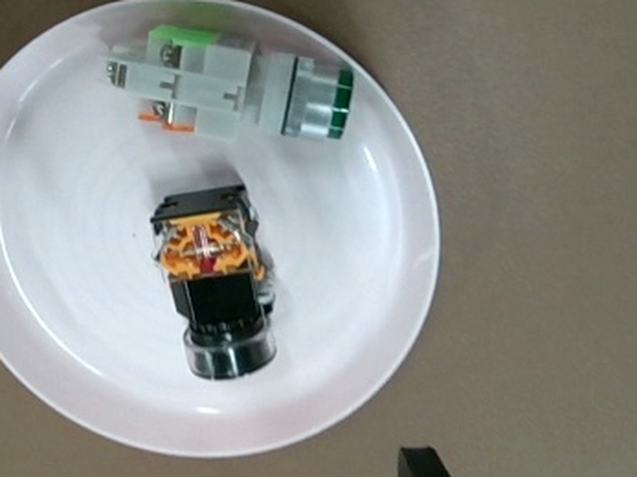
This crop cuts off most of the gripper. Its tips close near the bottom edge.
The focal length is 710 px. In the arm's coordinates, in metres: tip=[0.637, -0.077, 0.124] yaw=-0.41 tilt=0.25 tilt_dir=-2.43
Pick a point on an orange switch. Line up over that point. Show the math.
Orange switch: at (215, 265)
Spot straight below the gripper: (231, 281)
Gap right in the picture ≈ -0.006 m
Gap up in the picture ≈ 0.006 m
Picture right, in the arm's axes = (cos(yaw), sin(yaw)) = (cos(-0.41), sin(-0.41)) = (0.917, -0.399)
Picture up, in the arm's axes = (-sin(yaw), cos(yaw)) = (0.399, 0.917)
Move = gap right × picture right + gap up × picture up = -0.006 × (0.917, -0.399) + 0.006 × (0.399, 0.917) = (-0.003, 0.008) m
Target = tip + move = (0.637, -0.077) + (-0.003, 0.008) = (0.634, -0.069) m
Length of the move = √((-0.003)² + 0.008²) = 0.009 m
Lined up before moving (within 0.02 m)? 0.009 < 0.02, so yes
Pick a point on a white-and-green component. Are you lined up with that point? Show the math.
White-and-green component: at (232, 90)
Spot straight below the gripper: (231, 281)
Gap right in the picture ≈ 0.002 m
Gap up in the picture ≈ 0.070 m
Picture right, in the arm's axes = (cos(yaw), sin(yaw)) = (cos(-0.41), sin(-0.41)) = (0.917, -0.399)
Picture up, in the arm's axes = (-sin(yaw), cos(yaw)) = (0.399, 0.917)
Move = gap right × picture right + gap up × picture up = 0.002 × (0.917, -0.399) + 0.070 × (0.399, 0.917) = (0.030, 0.063) m
Target = tip + move = (0.637, -0.077) + (0.030, 0.063) = (0.667, -0.014) m
Length of the move = √(0.030² + 0.063²) = 0.070 m
Lined up (within 0.02 m)? 0.070 ≥ 0.02, so no
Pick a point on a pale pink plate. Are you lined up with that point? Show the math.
Pale pink plate: at (2, 244)
Spot straight below the gripper: (231, 281)
Gap right in the picture ≈ -0.094 m
Gap up in the picture ≈ 0.001 m
Picture right, in the arm's axes = (cos(yaw), sin(yaw)) = (cos(-0.41), sin(-0.41)) = (0.917, -0.399)
Picture up, in the arm's axes = (-sin(yaw), cos(yaw)) = (0.399, 0.917)
Move = gap right × picture right + gap up × picture up = -0.094 × (0.917, -0.399) + 0.001 × (0.399, 0.917) = (-0.086, 0.038) m
Target = tip + move = (0.637, -0.077) + (-0.086, 0.038) = (0.551, -0.039) m
Length of the move = √((-0.086)² + 0.038²) = 0.094 m
Lined up (within 0.02 m)? 0.094 ≥ 0.02, so no
